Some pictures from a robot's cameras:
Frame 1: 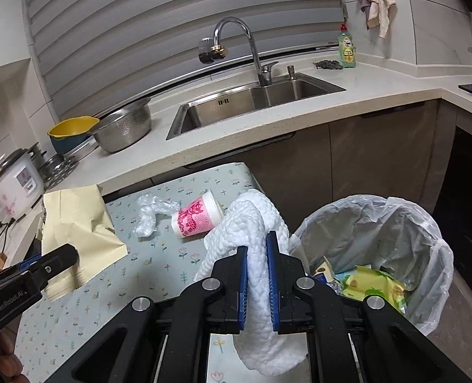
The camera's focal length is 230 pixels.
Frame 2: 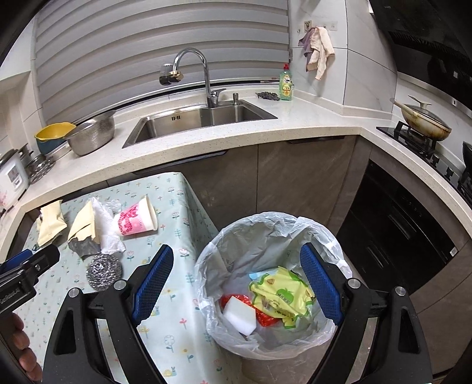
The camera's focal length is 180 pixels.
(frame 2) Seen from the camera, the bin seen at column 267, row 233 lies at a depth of 36 cm.
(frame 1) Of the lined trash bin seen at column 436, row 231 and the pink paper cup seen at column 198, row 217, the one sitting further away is the pink paper cup.
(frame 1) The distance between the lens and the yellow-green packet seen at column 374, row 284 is 33 cm.
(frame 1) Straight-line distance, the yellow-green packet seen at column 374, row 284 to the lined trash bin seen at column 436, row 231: 15 cm.
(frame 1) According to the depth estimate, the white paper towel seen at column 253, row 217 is 13 cm from the camera.
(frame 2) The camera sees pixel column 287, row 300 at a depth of 33 cm.
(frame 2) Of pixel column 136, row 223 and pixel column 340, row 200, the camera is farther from pixel column 340, row 200.
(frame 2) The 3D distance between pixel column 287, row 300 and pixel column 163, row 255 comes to 32 cm.
